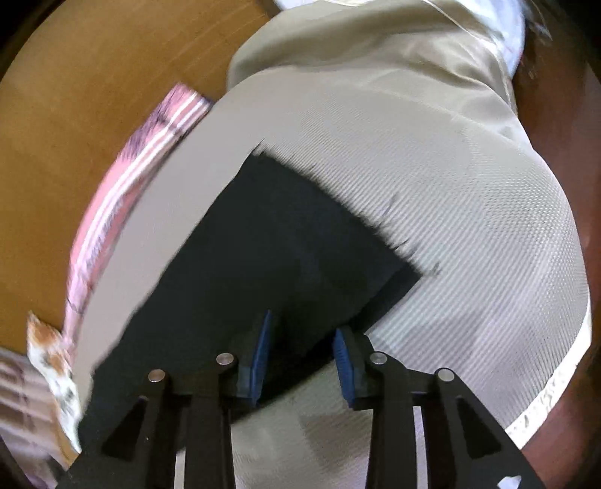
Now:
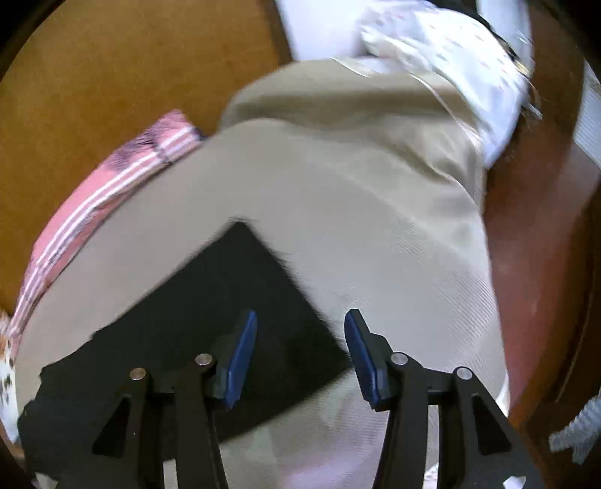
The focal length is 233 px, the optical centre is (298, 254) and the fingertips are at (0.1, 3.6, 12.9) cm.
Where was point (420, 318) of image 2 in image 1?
[489, 212]
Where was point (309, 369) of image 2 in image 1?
[360, 297]
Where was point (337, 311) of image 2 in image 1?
[387, 213]
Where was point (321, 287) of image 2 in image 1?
[361, 191]
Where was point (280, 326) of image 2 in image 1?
[320, 245]
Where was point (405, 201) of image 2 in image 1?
[440, 104]
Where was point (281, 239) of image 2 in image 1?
[303, 155]
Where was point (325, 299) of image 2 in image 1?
[370, 203]
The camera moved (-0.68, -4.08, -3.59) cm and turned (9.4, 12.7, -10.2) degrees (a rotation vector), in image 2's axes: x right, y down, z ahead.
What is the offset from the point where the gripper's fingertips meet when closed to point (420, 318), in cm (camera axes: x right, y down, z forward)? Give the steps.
Same point in image 1: (489, 212)
Lens distortion: too large to triangulate
Estimated depth ≈ 16.2 cm
Right of the camera ≈ 9.7 cm
Down from the camera ≈ 5.0 cm
Offset = (right, down, depth) − fingertips = (9.7, 5.0, 16.2) − (0.1, 3.6, 12.9) = (9.6, 1.4, 3.3) cm
Between the fingers? no
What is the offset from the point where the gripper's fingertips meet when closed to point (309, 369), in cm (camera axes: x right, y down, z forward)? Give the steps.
Same point in image 1: (360, 297)
Lens distortion: too large to triangulate
Estimated depth ≈ 15.9 cm
Right of the camera ≈ 0.8 cm
Down from the camera ≈ 8.6 cm
Offset = (right, down, depth) − fingertips = (0.8, 8.6, 15.9) − (0.1, 3.6, 12.9) = (0.7, 5.0, 3.0) cm
Between the fingers? no
